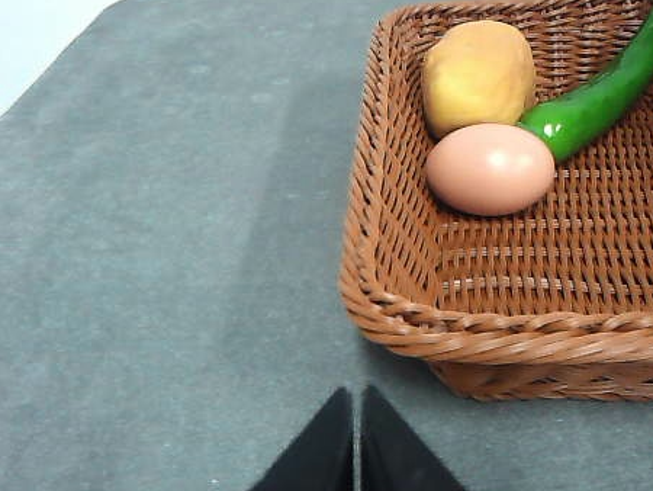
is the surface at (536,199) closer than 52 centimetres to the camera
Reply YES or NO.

YES

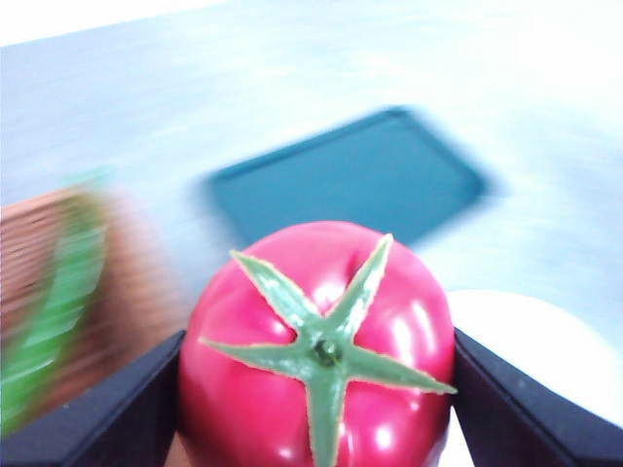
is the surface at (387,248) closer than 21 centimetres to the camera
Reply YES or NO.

YES

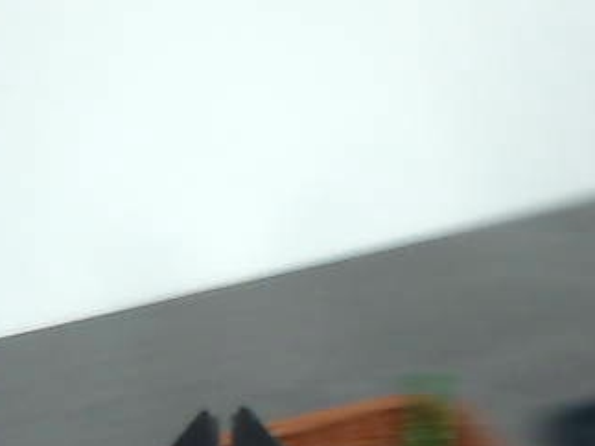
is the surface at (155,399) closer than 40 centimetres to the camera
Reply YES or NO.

NO

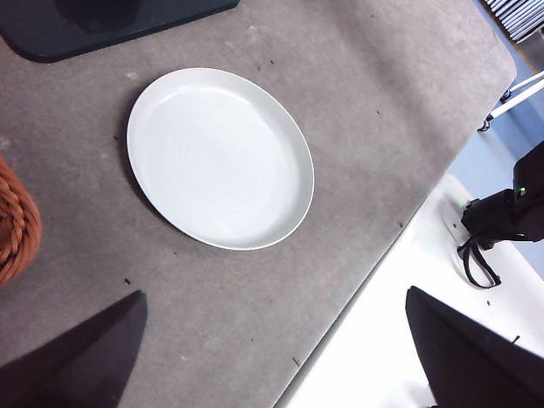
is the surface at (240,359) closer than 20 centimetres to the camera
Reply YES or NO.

NO

